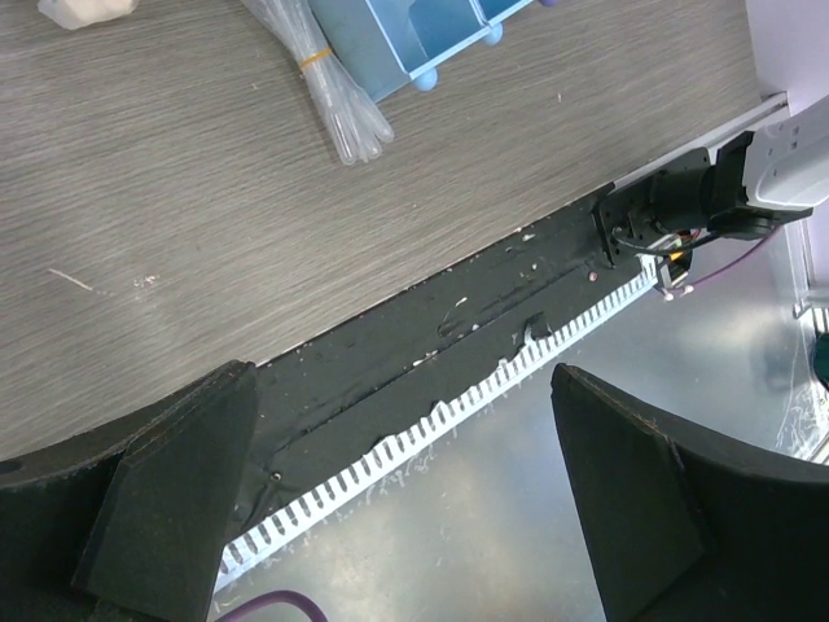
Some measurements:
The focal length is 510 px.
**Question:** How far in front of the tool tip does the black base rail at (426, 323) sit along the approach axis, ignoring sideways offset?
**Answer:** Estimated 18.2cm.

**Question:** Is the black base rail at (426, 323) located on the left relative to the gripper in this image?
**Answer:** no

